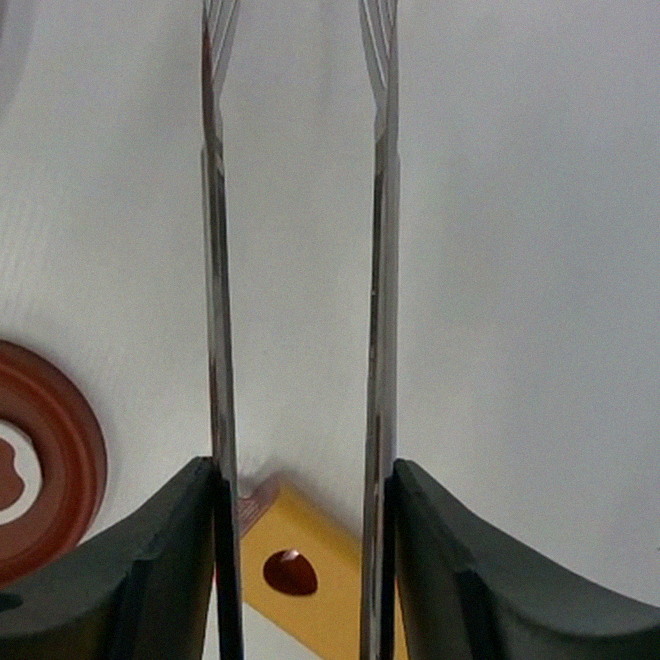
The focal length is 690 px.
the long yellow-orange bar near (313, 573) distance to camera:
12.0in.
